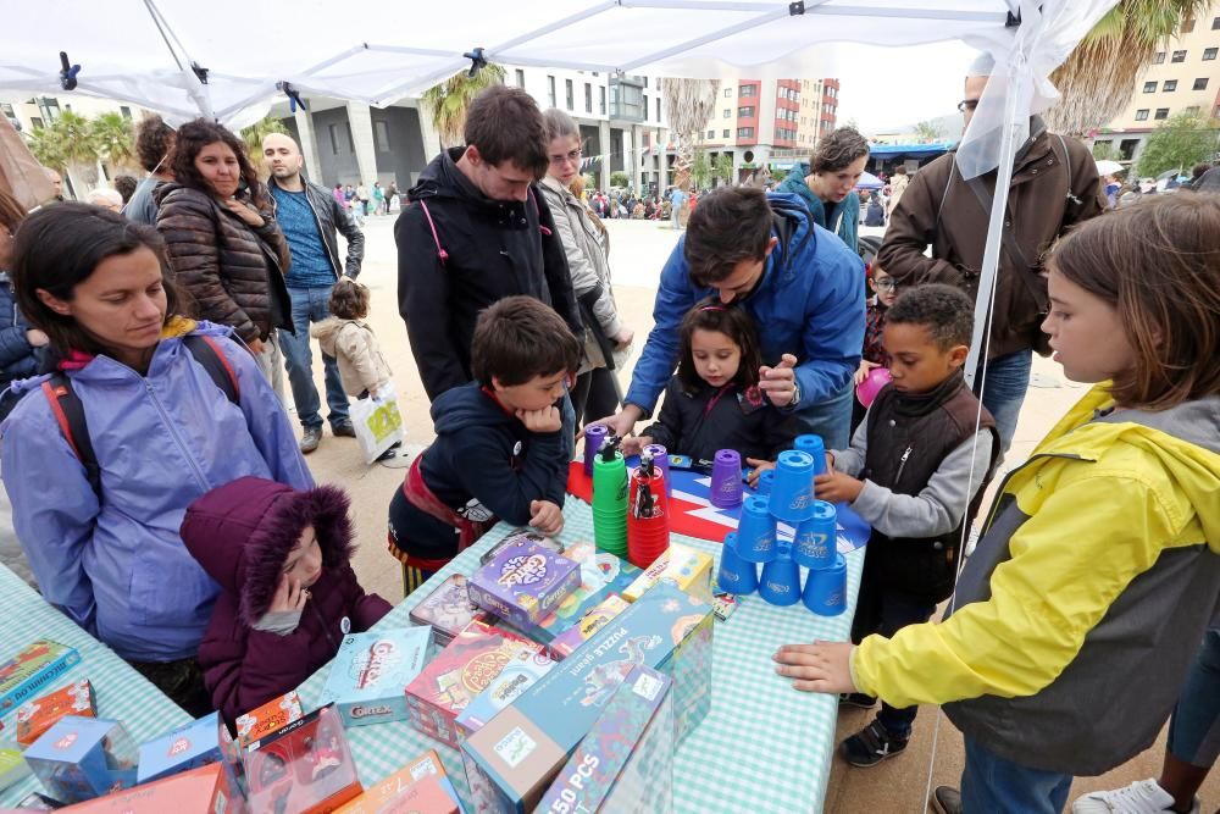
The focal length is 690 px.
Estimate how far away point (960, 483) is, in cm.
119.1
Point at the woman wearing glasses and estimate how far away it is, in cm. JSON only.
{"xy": [584, 270], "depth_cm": 213.0}
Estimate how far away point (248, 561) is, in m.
0.956
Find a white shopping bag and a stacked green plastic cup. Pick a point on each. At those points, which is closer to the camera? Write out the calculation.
White shopping bag: pixel (377, 422), depth ≈ 264.7 cm
Stacked green plastic cup: pixel (610, 500), depth ≈ 112.9 cm
Depths: 112.9 < 264.7
Answer: stacked green plastic cup
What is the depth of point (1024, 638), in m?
0.791
